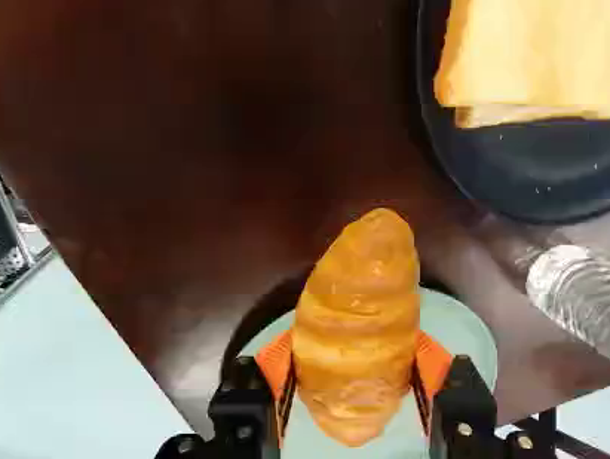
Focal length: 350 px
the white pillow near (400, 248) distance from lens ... Not found
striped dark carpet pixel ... Striped dark carpet not visible
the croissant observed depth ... 5.8 inches
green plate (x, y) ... (465, 336)
